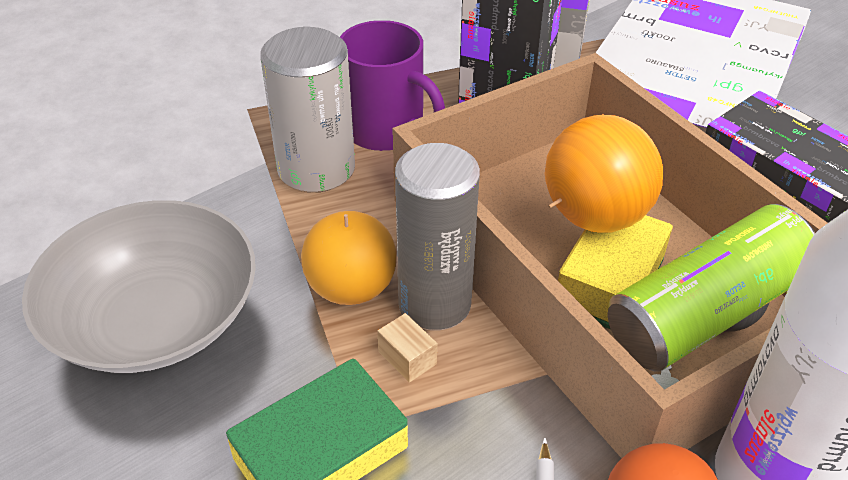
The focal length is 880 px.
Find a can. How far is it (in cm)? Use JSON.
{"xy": [309, 107], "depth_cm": 66.4}
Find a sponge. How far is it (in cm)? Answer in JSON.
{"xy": [322, 430], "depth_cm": 53.1}
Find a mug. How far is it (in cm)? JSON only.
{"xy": [386, 85], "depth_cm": 72.1}
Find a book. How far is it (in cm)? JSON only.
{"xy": [705, 51], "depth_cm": 84.4}
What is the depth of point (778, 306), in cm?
64.0
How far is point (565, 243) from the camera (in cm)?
68.5
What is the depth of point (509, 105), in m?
0.71
